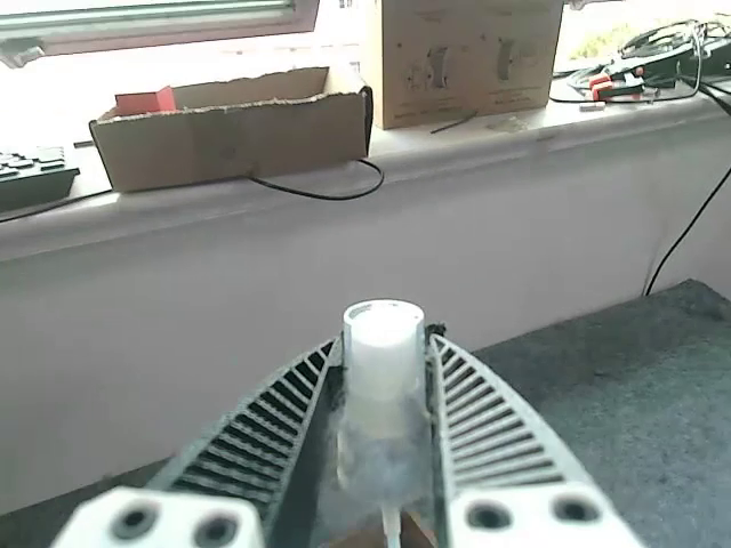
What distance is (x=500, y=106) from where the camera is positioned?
1.654 feet

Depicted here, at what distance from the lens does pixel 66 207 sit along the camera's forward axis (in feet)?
1.118

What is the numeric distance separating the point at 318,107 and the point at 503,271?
30.0cm

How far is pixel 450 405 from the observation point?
107mm

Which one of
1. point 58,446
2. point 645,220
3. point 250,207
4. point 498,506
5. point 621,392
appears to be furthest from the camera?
point 645,220

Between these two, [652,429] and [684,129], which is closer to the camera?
[652,429]

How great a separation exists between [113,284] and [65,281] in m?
0.032

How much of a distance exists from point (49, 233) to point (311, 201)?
189 millimetres

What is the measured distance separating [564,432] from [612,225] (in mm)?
253

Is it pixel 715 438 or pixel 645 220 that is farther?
pixel 645 220

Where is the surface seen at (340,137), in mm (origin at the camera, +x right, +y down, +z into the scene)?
(-17, -96, 363)

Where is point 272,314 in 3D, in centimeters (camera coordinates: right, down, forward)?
(-8.4, 3.7, 46.6)

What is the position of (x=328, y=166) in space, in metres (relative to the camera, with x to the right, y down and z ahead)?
(-0.028, -0.080, 0.384)

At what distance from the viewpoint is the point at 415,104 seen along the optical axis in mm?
471

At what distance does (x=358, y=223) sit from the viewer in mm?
459

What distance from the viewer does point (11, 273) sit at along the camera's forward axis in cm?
36.3

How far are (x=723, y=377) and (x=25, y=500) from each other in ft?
2.233

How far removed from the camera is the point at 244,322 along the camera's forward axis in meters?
0.458

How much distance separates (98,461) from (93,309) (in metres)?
0.155

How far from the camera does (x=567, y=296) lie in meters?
0.622

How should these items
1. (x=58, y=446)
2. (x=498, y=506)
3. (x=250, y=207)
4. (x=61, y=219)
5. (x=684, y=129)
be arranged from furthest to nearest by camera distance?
(x=684, y=129) > (x=58, y=446) > (x=250, y=207) > (x=61, y=219) > (x=498, y=506)

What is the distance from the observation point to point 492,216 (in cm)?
51.9

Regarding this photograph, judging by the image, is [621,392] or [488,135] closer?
[488,135]
